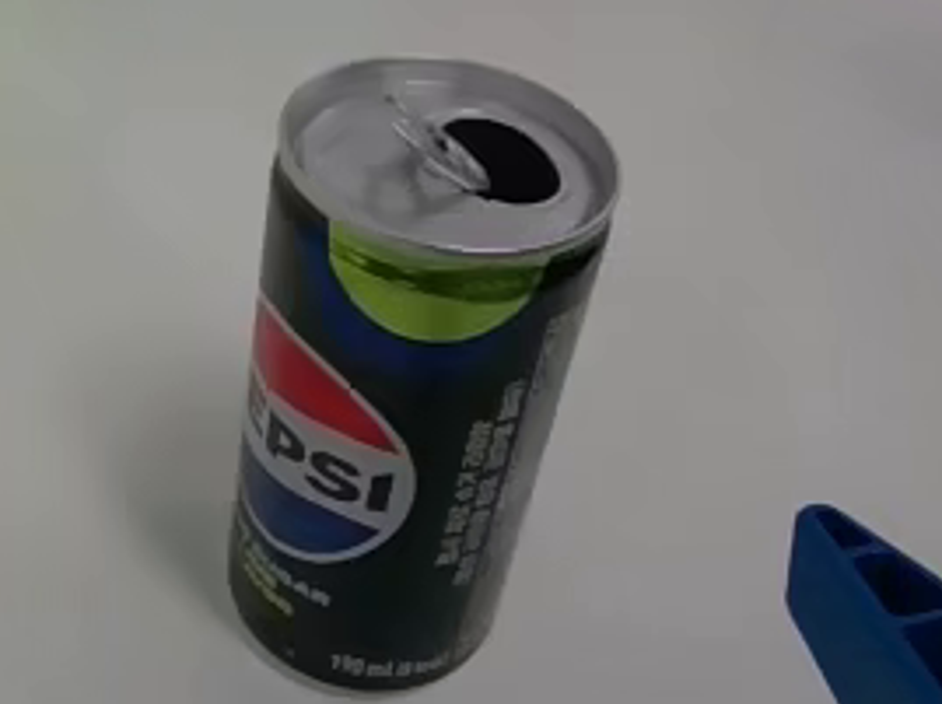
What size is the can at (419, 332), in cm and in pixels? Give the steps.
Actual size: about 11.1 cm
Opposite edges: (361, 686), (464, 64)
Size in the image = sqrt((464 - 361)^2 + (686 - 64)^2) = 630 px
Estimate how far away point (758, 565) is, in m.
0.277
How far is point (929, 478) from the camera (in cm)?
30.2
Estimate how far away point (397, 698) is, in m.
0.245
